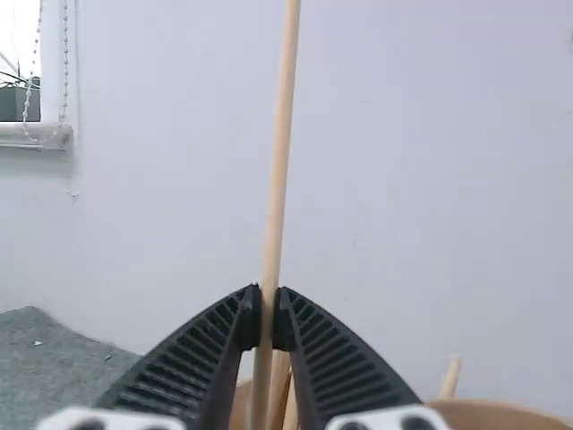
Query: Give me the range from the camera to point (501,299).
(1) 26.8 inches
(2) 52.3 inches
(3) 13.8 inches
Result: 3
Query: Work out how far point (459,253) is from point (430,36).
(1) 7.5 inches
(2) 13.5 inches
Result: 1
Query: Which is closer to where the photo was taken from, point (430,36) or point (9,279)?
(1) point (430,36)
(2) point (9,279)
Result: 1
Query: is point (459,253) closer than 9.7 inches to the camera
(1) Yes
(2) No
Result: 2
